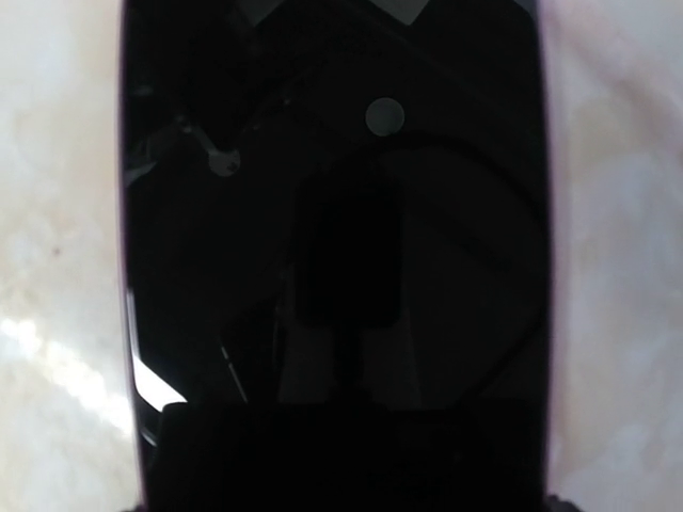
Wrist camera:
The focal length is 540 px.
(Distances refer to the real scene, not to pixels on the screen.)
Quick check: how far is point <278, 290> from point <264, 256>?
6 millimeters
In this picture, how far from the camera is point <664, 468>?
94 millimeters
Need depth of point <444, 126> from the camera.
90 millimeters
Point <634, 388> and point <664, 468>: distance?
20 millimeters
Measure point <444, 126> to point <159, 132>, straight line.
49 millimeters
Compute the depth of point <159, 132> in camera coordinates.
89 millimeters
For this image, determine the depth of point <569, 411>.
93 millimeters
